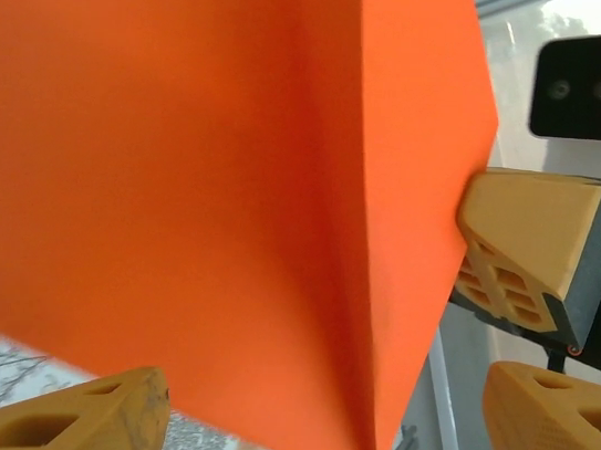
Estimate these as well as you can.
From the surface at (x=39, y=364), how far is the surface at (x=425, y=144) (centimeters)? 22.5
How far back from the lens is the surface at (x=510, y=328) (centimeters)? 16.1
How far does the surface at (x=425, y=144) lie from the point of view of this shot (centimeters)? 11.1
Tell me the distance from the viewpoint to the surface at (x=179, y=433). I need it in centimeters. 30.3
